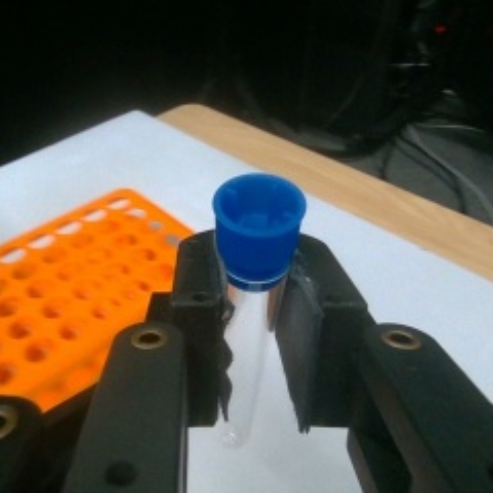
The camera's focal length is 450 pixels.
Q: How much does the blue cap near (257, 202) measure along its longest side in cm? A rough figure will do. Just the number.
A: 2
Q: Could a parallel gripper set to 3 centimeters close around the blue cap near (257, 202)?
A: Yes.
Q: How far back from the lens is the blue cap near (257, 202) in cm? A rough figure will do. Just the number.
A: 7
